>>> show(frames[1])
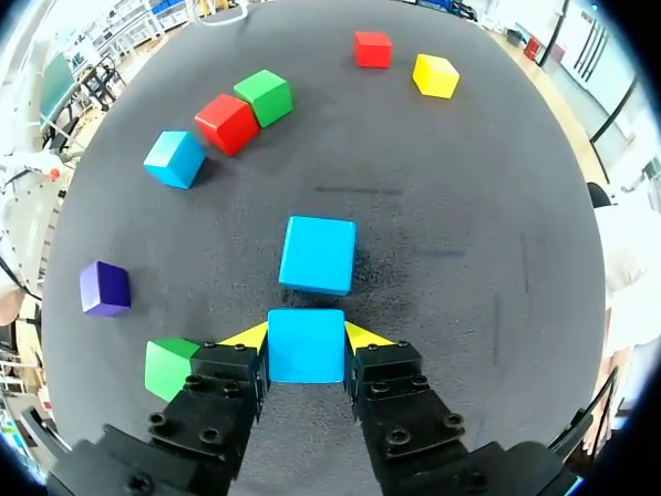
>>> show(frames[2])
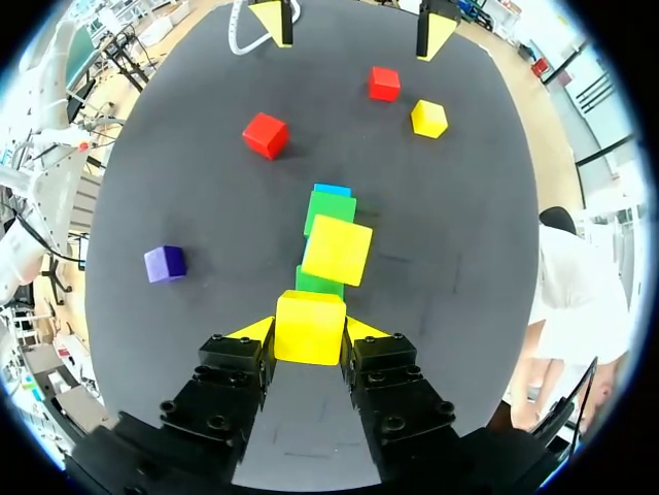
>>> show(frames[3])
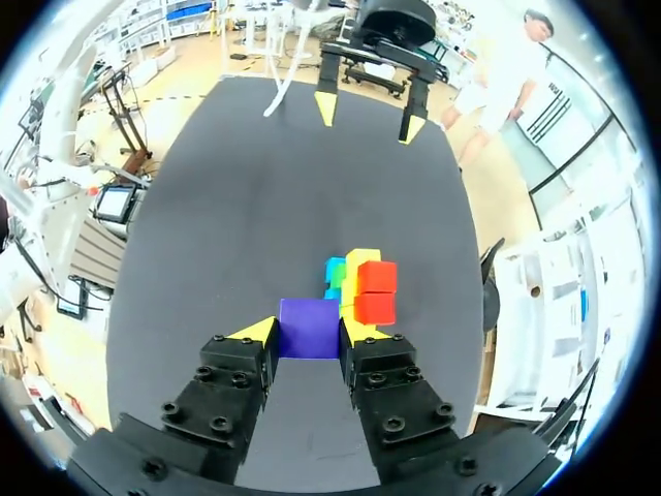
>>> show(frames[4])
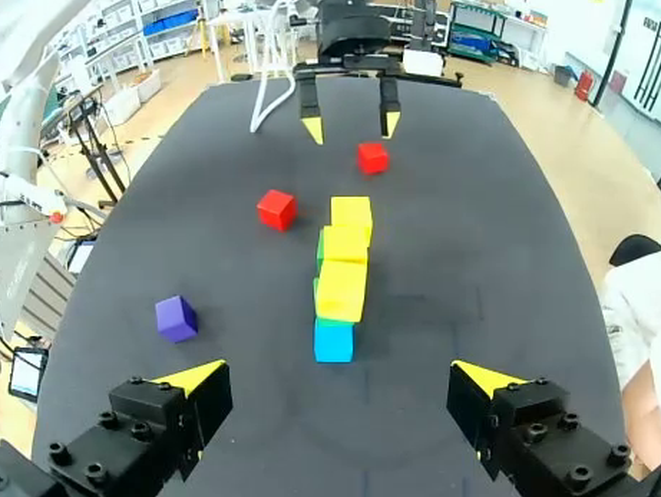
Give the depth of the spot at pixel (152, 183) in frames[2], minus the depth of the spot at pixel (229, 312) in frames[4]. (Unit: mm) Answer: -79
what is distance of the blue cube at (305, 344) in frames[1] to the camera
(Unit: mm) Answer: 82
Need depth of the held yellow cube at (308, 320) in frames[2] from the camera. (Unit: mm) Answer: 85
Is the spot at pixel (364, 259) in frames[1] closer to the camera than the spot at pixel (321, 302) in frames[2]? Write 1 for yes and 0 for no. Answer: 0
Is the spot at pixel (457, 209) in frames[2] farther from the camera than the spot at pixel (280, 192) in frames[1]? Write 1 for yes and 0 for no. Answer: 1
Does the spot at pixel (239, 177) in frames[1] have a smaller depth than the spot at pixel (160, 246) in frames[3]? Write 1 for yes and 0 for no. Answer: 1
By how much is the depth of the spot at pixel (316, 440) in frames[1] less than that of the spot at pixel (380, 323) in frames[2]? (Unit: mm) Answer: 90
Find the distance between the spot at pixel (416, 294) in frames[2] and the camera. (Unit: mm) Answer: 191
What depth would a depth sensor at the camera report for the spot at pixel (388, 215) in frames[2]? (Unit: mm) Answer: 198
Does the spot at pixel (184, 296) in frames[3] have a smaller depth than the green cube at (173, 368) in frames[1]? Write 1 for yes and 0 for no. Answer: 0
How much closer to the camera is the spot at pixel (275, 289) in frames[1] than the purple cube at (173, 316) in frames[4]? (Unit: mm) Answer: 122
